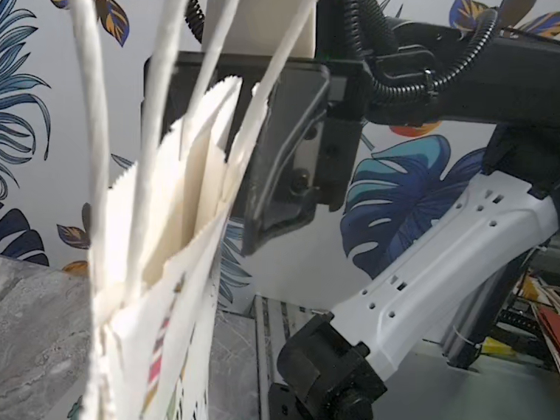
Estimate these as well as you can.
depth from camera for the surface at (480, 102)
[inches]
15 in.
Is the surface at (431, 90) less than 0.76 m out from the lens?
Yes.
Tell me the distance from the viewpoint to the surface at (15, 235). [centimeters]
78 cm.
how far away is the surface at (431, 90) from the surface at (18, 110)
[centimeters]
61 cm.
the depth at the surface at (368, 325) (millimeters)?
501 mm.
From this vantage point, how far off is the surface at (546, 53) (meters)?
0.41 m.
